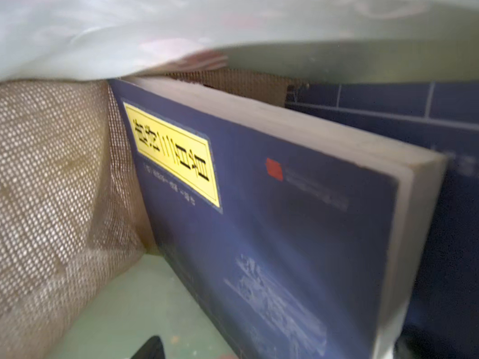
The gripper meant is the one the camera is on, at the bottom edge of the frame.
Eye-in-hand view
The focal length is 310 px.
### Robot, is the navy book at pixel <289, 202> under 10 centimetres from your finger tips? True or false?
True.

